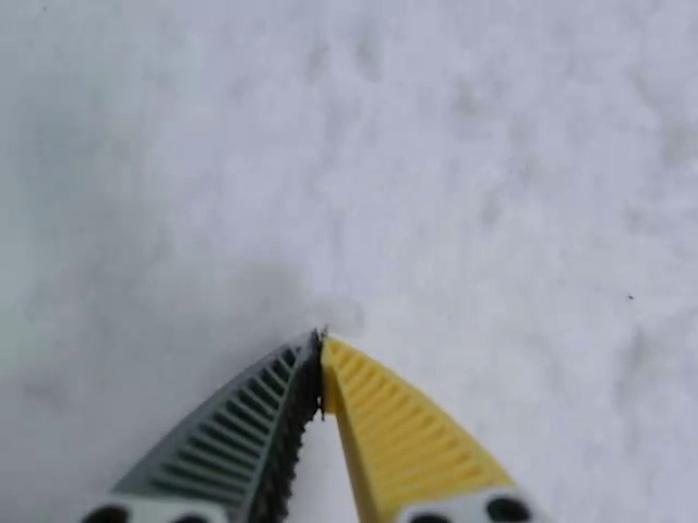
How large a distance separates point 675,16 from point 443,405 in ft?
0.438

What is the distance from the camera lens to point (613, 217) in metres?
0.137

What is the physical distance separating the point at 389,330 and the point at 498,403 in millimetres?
34

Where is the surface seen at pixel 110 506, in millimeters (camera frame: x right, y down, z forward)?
(-36, 37, 75)

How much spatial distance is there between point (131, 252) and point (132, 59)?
0.199ft

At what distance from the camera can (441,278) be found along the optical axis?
137mm

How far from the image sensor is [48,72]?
15.4 centimetres

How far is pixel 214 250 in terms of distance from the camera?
0.466 feet

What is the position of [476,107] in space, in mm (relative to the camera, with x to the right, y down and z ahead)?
(37, -45, 144)

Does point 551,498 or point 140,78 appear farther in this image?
point 140,78

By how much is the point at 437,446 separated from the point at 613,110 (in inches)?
4.35

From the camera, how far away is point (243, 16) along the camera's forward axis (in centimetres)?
15.3

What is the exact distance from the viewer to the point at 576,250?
0.447 feet

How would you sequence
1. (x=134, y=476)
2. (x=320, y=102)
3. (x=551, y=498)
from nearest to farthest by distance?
(x=134, y=476), (x=551, y=498), (x=320, y=102)

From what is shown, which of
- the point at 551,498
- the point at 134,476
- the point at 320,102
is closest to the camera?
the point at 134,476

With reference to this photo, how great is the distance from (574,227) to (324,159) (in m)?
0.073

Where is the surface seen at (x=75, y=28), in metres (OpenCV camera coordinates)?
(-0.086, -0.074, 0.156)

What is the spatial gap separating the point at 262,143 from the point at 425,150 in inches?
1.90

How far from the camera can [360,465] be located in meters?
0.088

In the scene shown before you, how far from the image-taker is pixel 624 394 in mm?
130

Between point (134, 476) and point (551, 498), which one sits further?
point (551, 498)

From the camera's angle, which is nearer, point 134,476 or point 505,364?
point 134,476

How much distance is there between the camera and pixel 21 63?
0.155 m
